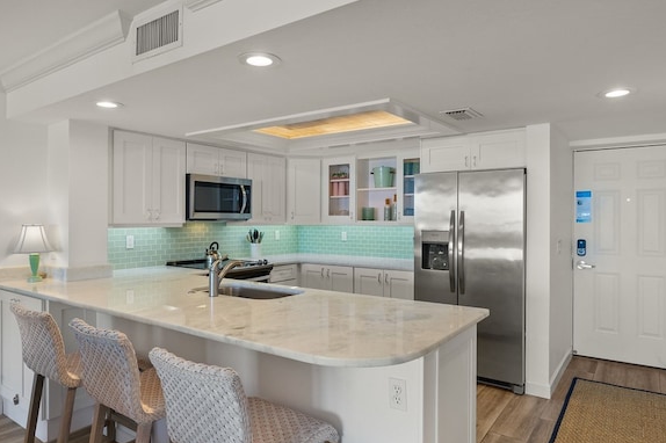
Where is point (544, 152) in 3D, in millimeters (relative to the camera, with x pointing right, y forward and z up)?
(1661, 3546, 542)

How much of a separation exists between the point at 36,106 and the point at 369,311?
2.59 metres

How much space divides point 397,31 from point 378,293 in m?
3.36

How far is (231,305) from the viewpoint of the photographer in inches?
95.3

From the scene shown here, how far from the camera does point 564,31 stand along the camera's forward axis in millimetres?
1768

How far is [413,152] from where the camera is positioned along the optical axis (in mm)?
4798

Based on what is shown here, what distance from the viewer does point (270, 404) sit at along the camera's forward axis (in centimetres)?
191

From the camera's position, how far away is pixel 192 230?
185 inches

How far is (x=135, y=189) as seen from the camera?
3.82 m

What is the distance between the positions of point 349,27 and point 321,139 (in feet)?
9.30

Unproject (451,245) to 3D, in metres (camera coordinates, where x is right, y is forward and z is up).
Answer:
(1.02, 3.88, -0.20)

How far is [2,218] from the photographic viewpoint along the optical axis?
10.7 feet

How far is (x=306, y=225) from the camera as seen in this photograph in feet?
19.0

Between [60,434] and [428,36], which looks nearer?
[428,36]

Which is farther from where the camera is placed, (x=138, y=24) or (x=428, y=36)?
(x=138, y=24)

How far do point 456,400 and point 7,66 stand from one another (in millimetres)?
3477

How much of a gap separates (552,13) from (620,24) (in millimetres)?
319

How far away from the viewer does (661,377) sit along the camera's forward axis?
4003 mm

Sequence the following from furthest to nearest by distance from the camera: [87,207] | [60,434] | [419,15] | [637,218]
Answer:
[637,218] → [87,207] → [60,434] → [419,15]

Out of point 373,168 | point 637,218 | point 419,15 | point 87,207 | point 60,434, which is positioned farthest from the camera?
point 373,168

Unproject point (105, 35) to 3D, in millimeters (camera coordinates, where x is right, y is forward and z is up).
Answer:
(-1220, 2390, 996)

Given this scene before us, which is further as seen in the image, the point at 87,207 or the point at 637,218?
the point at 637,218

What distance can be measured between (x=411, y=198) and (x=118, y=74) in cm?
319
